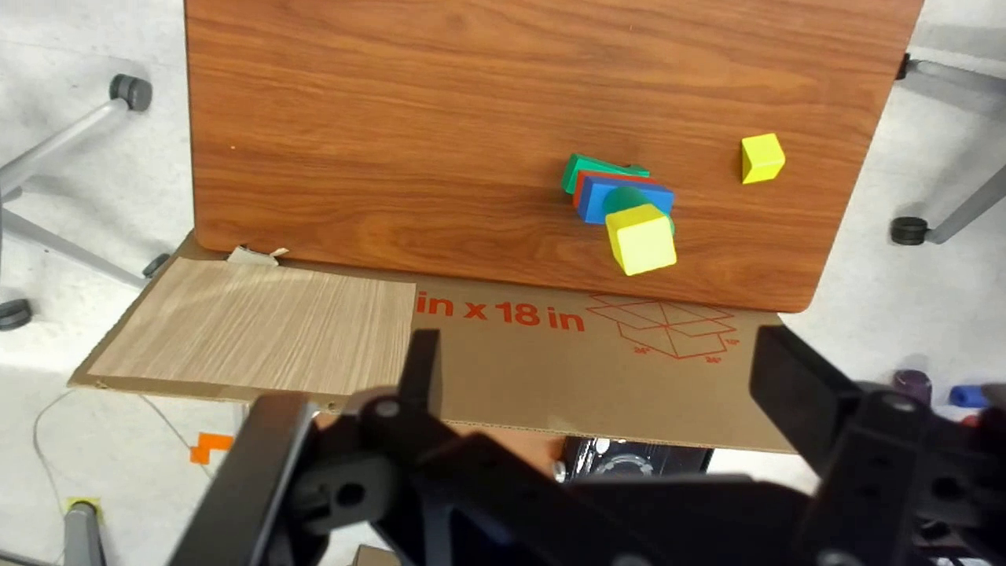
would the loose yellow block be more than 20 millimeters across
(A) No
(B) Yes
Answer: B
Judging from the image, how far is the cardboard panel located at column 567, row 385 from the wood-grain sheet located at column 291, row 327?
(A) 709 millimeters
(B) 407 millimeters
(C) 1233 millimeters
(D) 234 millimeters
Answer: D
